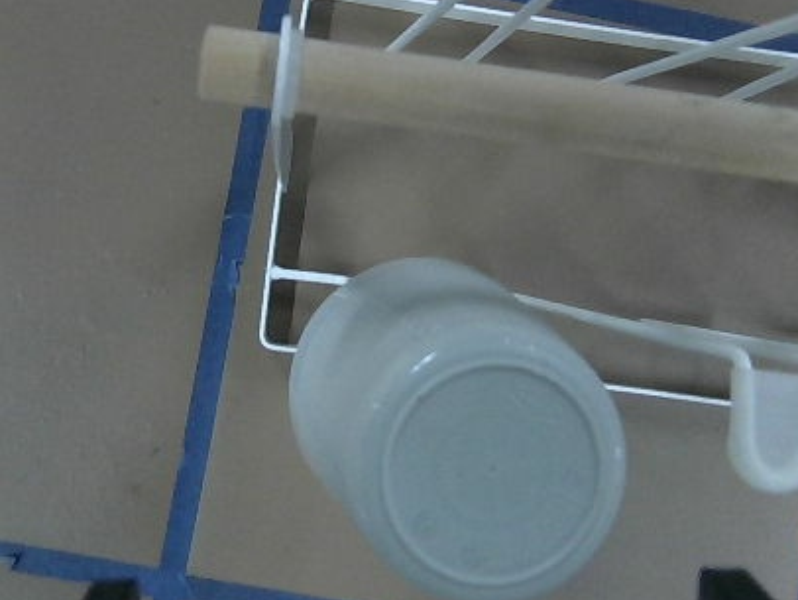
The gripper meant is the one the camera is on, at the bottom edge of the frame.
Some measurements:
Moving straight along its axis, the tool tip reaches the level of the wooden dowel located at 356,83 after 12 mm.
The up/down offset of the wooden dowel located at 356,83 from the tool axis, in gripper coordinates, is 89 mm up.
